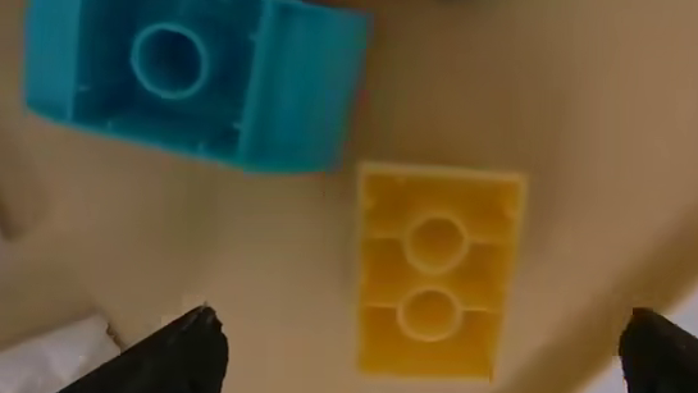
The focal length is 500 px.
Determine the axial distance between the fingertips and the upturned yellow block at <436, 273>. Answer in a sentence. The upturned yellow block at <436, 273> lies ahead of the gripper tips, along the gripper axis, by 10 mm.
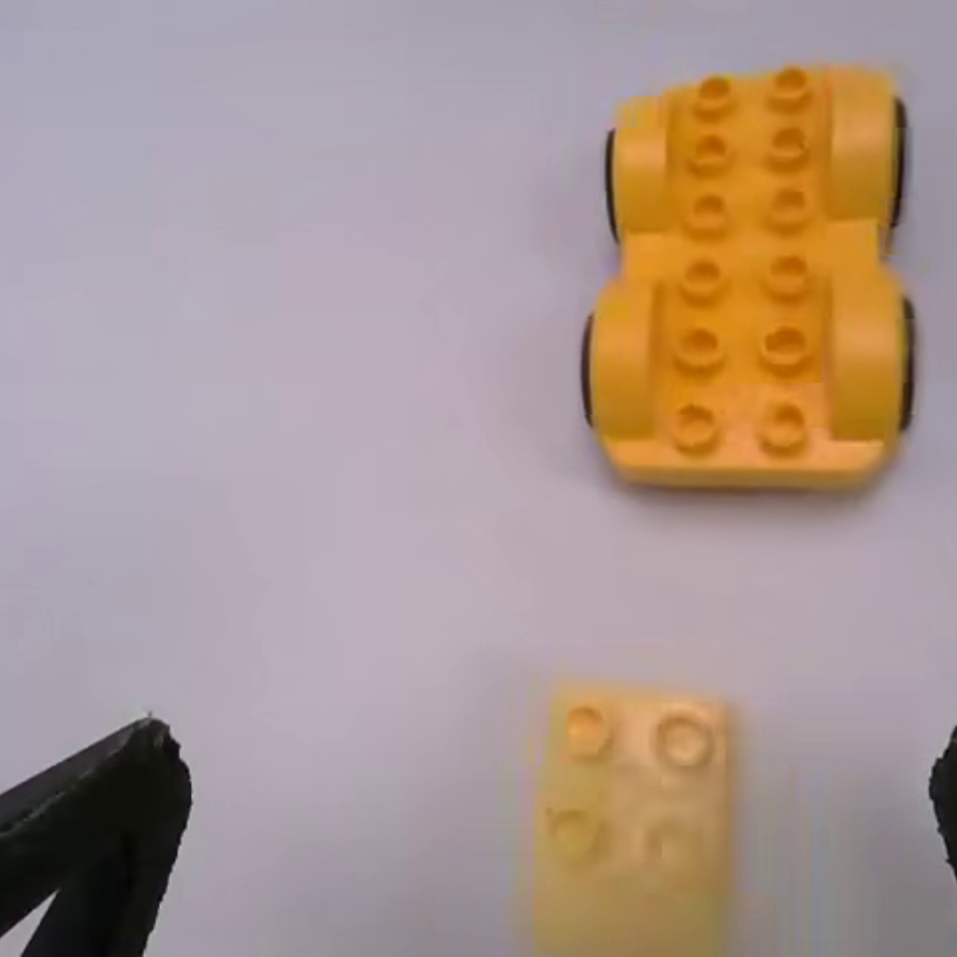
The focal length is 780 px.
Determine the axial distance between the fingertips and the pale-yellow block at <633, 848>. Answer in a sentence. The pale-yellow block at <633, 848> lies ahead of the gripper tips, along the gripper axis, by 15 mm.
